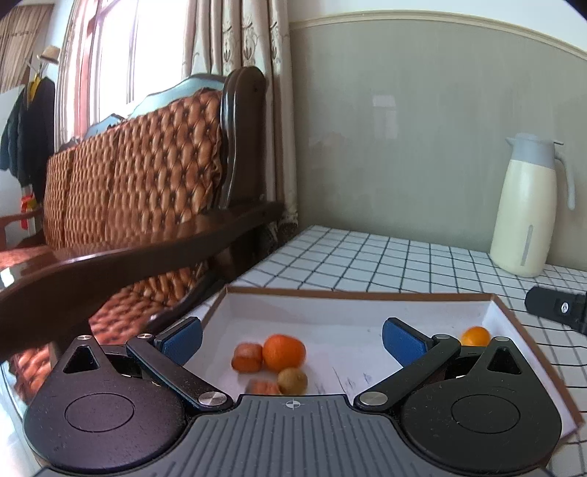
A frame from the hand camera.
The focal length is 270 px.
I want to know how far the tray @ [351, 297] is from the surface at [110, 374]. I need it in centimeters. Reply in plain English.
Between the tray @ [351, 297] and the surface at [110, 374], the distance is 26.4 cm.
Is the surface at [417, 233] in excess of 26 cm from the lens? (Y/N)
Y
